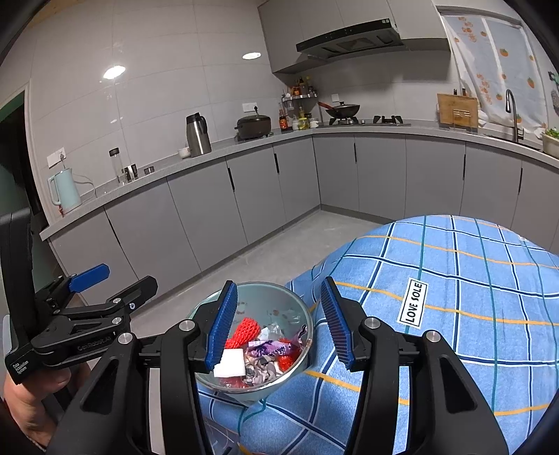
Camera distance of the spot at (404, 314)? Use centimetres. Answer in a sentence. The spot at (404, 314) sits 25.0 centimetres from the camera.
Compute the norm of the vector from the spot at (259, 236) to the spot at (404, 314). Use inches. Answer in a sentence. In the real scene, the spot at (259, 236) and the spot at (404, 314) are separated by 55.0 inches, point to point.
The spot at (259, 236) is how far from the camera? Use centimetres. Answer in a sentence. Along the camera's viewing axis, the spot at (259, 236) is 161.0 centimetres out.
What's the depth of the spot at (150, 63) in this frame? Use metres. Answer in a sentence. The spot at (150, 63) has a depth from the camera of 1.126 metres.
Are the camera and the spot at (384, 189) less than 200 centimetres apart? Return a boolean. True
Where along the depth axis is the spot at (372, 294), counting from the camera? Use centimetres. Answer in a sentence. The spot at (372, 294) lies at roughly 29.2 centimetres from the camera.
